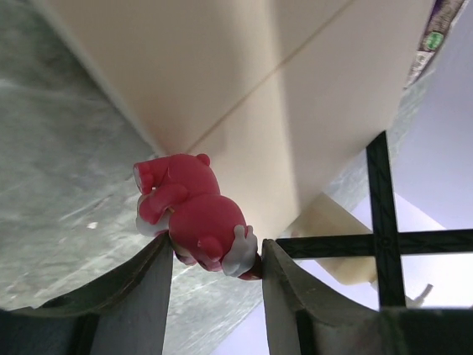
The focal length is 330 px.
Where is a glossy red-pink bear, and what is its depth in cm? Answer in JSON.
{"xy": [181, 202], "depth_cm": 13.9}
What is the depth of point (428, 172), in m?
0.658
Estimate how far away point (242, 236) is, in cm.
13.2
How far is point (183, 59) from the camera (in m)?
0.133
